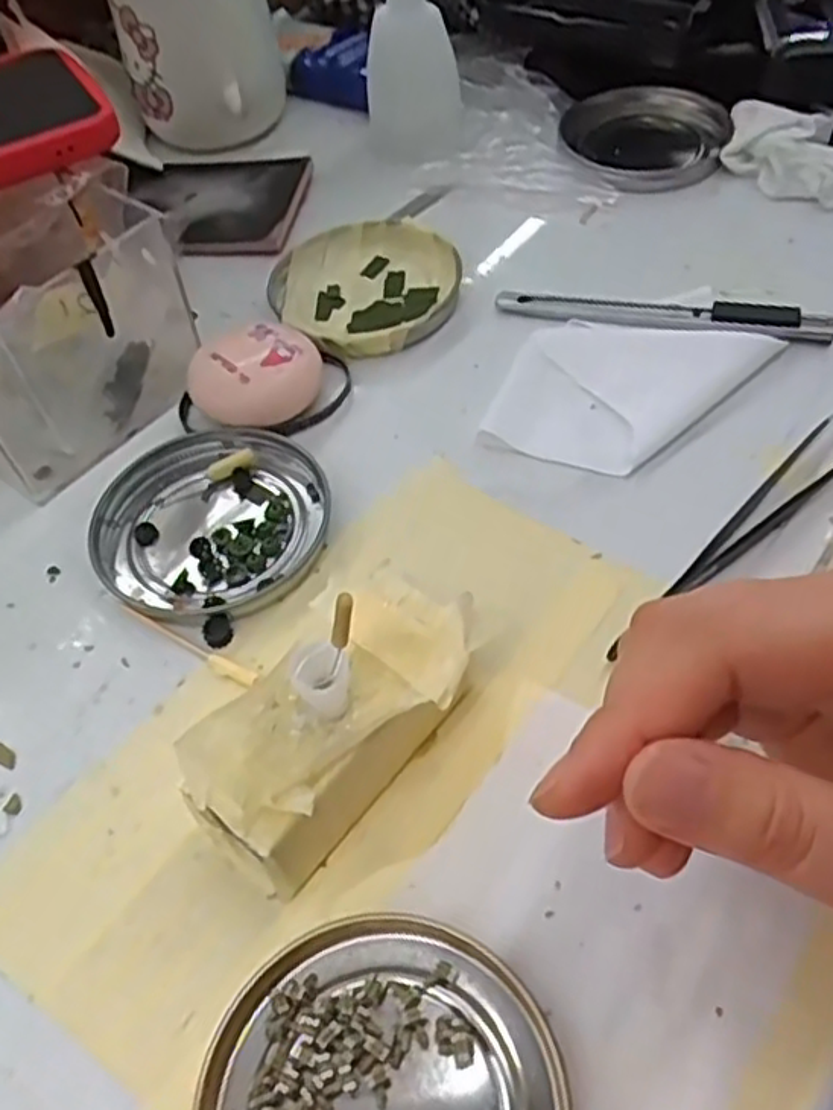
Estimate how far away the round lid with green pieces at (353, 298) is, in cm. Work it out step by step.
Opposite edges: (267, 289), (459, 289)
True size ~ 8.0 cm
Size in the image = 459 - 267 = 192 px
Focal length ~ 890 px
Distance from the camera = focal length * true size / size in the image = 890 * 8.0 / 192 = 37.1 cm
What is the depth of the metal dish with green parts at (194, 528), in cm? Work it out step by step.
Opposite edges: (88, 528), (328, 528)
True size ~ 8.2 cm
Size in the image = 328 - 88 = 240 px
Distance from the camera = focal length * true size / size in the image = 890 * 8.2 / 240 = 30.4 cm
